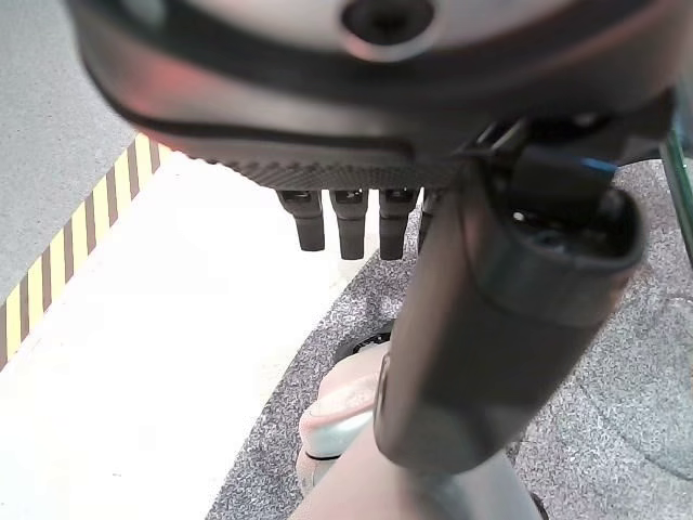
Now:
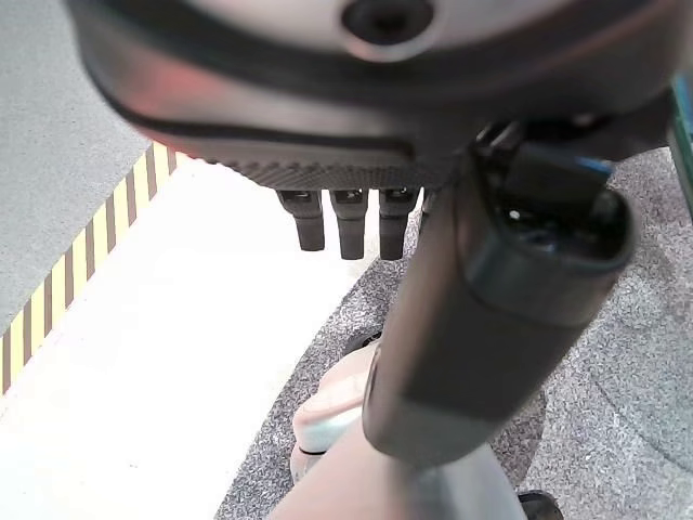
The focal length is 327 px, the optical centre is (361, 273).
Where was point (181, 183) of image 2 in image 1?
[166, 182]
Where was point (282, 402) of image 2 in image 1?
[270, 408]
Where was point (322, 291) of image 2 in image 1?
[312, 296]
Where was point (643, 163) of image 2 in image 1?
[629, 170]
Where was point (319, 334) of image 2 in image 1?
[309, 339]
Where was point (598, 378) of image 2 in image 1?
[583, 382]
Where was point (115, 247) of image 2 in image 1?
[96, 248]
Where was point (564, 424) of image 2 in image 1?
[550, 426]
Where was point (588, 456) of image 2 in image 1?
[572, 458]
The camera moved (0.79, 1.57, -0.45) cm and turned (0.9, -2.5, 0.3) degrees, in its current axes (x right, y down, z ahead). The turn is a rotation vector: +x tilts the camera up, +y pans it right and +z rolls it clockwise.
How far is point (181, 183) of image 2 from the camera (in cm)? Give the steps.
Match in image 1: (166, 182)
Lens distortion: small
With the camera's turn undone = (166, 182) rotated by (-0.9, 2.5, -0.3) degrees = (185, 191)
Parallax in y = 191 − 183 = 8 px, too small to triangulate
Depth by eye ≈ 60.4 cm
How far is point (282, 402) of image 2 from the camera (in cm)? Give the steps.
Match in image 1: (270, 408)
Lens distortion: small
With the camera's turn undone = (270, 408) rotated by (-0.9, 2.5, -0.3) degrees = (285, 413)
Parallax in y = 413 − 402 = 11 px
Pixels from centre = 413 − 273 = 140 px
Depth = (focal length × move down − pixels from centre × move ahead) ÷ parallax = (327 × 1.57 − 140 × (-0.45)) ÷ 11 = (513.39 − (-63)) ÷ 11 = 576.39 ÷ 11 = 52.4 cm
